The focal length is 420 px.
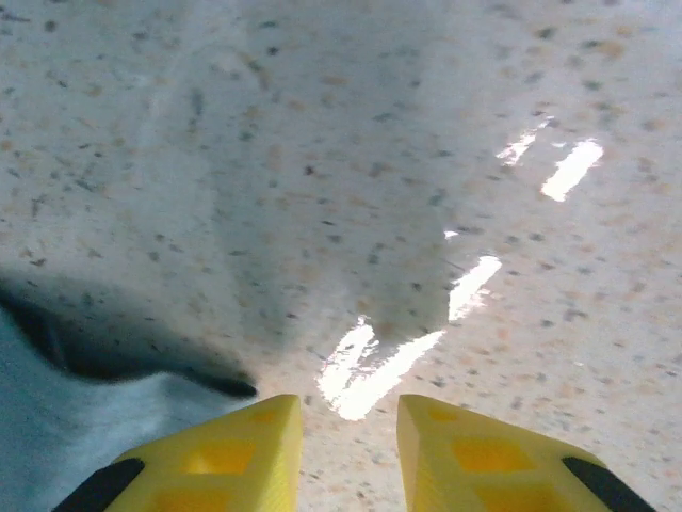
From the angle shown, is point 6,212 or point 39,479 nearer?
point 6,212

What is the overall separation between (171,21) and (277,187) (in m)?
0.034

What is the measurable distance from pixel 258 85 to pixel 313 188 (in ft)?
0.071

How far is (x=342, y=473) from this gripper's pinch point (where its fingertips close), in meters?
0.042

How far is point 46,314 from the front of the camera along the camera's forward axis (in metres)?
0.096

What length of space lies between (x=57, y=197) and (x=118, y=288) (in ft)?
0.074

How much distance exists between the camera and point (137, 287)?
3.69 inches

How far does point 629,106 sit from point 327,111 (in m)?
0.058

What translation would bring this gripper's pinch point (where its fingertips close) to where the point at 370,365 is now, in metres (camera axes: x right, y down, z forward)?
(0.006, -0.008, 0.012)

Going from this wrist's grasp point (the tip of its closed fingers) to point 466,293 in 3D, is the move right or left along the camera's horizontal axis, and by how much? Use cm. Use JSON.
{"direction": "right", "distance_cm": 2.7}

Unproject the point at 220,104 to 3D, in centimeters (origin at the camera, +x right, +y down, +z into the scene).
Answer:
(-2.3, -2.9, 7.7)

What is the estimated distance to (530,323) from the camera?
101mm

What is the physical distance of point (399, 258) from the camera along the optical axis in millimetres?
92

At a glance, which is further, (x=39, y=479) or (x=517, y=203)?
(x=39, y=479)

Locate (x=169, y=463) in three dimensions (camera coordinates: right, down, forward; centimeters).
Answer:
(-2.6, 3.1, 6.3)

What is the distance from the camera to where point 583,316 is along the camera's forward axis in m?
0.100

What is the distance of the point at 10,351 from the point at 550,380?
0.132 meters

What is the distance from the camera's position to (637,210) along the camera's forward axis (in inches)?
3.49

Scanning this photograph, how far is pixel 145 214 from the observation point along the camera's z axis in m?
0.086

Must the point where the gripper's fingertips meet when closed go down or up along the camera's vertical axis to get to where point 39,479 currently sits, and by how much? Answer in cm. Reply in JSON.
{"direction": "down", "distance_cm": 2.4}

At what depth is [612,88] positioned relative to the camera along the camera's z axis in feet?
0.255

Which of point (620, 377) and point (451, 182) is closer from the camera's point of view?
point (451, 182)

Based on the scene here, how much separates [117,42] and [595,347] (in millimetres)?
124

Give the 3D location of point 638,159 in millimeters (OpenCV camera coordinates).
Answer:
(60, -20, 84)

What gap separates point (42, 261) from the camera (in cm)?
9.0
